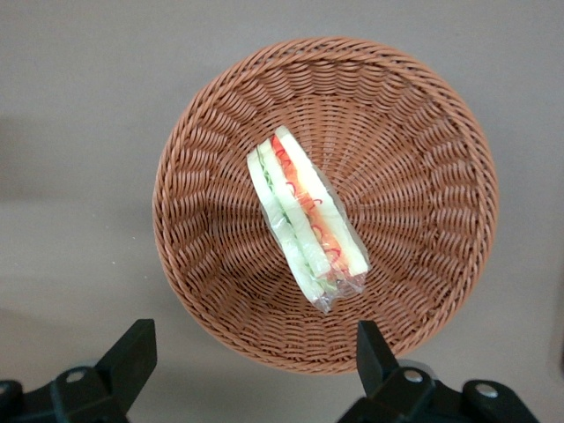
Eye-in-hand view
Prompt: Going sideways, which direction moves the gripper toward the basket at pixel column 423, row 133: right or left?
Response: Right

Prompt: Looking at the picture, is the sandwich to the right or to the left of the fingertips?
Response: Right

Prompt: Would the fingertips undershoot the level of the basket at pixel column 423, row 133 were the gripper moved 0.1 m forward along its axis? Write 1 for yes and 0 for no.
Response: 1

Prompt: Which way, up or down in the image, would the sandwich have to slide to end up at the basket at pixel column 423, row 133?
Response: Up

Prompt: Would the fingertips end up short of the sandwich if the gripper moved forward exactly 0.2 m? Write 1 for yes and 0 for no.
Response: 0

